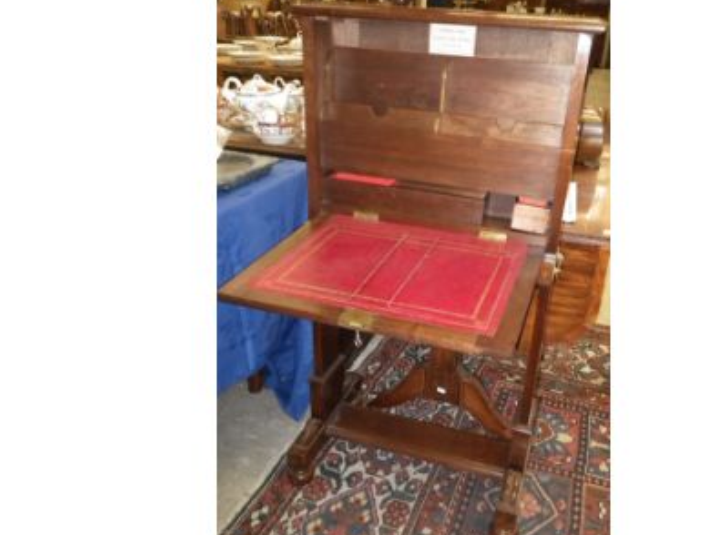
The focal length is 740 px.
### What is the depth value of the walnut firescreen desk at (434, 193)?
1.8 m.

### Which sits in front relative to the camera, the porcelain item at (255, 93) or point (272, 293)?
Point (272, 293).

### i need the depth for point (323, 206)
1.8 m.

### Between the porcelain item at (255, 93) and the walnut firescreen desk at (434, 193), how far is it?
0.7 m.

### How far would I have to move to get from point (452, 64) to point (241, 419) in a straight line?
1.2 m.

